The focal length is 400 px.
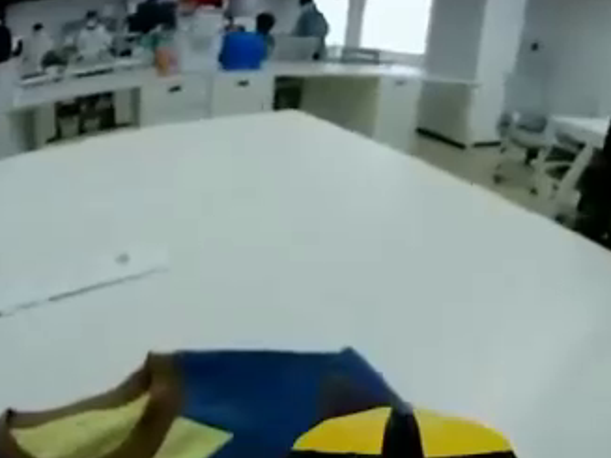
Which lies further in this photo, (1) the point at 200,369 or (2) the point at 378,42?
(2) the point at 378,42

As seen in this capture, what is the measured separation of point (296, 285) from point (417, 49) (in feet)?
16.311

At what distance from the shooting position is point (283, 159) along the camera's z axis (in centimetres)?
62.5

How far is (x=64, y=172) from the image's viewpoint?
1.909ft

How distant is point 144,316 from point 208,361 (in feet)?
0.271

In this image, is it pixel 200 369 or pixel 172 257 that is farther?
pixel 172 257

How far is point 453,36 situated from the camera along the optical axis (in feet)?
11.824

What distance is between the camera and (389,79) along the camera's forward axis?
2.737 metres

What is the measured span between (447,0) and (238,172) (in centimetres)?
409.7

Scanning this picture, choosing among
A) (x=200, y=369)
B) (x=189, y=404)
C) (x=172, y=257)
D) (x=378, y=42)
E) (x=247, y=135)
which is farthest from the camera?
(x=378, y=42)

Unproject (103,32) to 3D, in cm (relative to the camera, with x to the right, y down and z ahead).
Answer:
(-315.0, -281.9, 481.3)

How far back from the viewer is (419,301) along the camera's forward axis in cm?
30.0

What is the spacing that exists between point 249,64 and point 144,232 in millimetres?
2261

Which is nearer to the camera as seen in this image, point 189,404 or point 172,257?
point 189,404

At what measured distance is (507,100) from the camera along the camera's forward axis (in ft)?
12.413

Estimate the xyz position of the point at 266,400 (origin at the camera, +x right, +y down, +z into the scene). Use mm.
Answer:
(-26, 95, 209)

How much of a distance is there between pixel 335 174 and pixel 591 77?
4263mm

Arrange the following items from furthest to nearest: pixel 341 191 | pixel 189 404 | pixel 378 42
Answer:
1. pixel 378 42
2. pixel 341 191
3. pixel 189 404

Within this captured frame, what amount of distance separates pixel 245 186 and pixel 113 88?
74.38 inches

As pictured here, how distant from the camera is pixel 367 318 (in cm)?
28.2

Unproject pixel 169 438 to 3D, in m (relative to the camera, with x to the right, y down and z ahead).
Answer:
(-0.079, 0.107, 0.183)

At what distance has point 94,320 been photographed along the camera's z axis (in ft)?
0.894

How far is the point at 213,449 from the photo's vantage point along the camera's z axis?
0.179m
